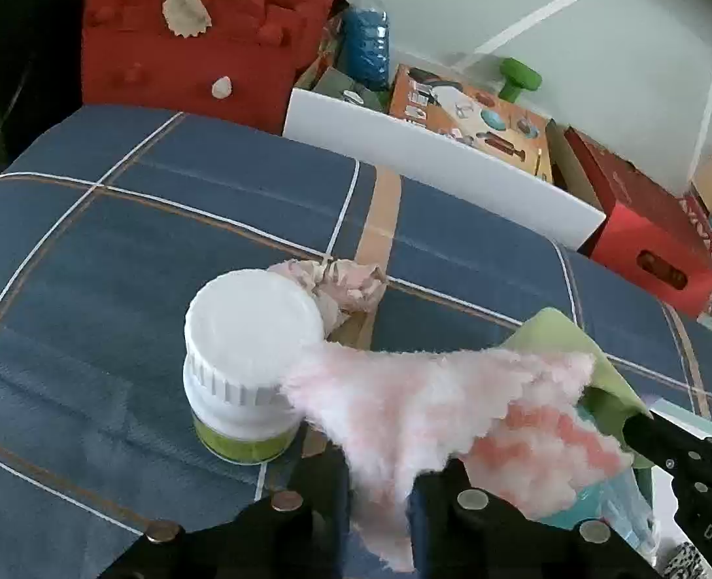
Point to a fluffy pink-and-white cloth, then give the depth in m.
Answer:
(440, 409), 0.100 m

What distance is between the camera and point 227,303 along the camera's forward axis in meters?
0.139

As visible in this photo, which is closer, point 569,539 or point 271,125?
point 569,539

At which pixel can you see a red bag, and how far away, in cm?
(191, 49), 37.0 cm

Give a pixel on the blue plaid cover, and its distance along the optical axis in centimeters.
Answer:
[113, 278], 23.1 centimeters

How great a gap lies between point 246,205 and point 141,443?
0.197 meters

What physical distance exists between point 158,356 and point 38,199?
0.188 metres

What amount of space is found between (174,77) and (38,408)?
38.9 centimetres

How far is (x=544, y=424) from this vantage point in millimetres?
123

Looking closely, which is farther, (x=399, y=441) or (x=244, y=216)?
(x=244, y=216)

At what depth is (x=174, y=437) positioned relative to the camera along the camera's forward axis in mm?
191

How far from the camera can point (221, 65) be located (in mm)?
384

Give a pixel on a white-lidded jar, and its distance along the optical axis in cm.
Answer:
[250,356], 13.0 cm

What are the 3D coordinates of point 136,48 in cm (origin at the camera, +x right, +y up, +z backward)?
(-26.0, 29.0, -36.2)

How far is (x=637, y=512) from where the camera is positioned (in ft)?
0.648

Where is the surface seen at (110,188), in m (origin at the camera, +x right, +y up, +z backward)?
(-0.200, 0.086, -0.276)

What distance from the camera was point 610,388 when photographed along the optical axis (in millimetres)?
171

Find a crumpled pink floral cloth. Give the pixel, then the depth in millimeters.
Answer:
(342, 281), 254 millimeters

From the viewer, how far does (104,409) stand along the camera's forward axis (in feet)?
0.609

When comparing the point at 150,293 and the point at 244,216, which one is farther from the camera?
the point at 244,216

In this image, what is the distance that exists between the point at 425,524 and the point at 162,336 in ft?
0.659

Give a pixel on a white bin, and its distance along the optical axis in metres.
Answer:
(440,160), 0.424 metres

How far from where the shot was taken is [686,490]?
10.6cm
